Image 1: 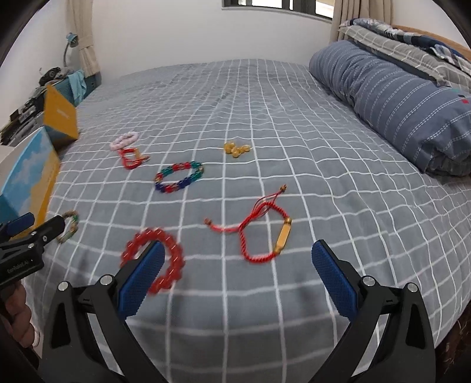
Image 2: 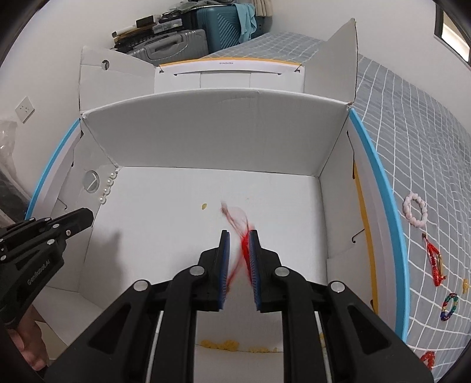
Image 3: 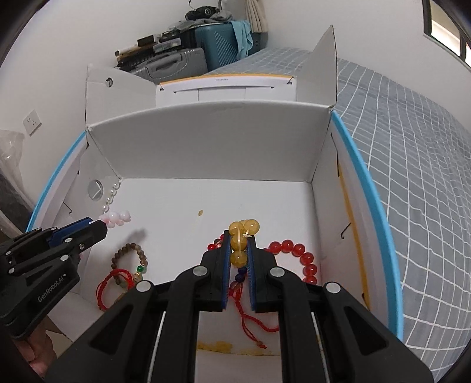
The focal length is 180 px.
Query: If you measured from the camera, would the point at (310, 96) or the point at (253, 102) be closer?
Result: point at (253, 102)
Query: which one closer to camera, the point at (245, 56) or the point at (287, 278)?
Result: point at (287, 278)
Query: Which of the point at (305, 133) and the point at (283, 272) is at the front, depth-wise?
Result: point at (283, 272)
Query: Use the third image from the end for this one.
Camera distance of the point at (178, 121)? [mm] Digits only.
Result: 396
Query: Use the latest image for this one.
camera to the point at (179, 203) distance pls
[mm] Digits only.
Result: 241
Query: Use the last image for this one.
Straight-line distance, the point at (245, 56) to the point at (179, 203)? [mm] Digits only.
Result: 991
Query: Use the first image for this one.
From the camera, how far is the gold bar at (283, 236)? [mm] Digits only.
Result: 182
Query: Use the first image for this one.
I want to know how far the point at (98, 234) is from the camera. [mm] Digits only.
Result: 174
